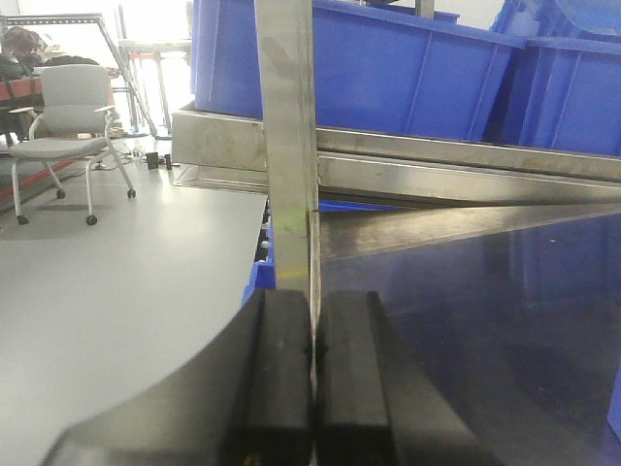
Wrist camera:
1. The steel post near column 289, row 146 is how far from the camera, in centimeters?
58.3
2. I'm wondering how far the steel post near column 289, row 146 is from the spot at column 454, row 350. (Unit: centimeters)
32.6
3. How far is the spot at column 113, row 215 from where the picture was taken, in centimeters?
259.2
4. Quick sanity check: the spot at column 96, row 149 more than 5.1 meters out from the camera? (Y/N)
N
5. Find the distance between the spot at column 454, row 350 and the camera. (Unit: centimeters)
33.7
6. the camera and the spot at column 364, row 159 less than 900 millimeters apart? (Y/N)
Y
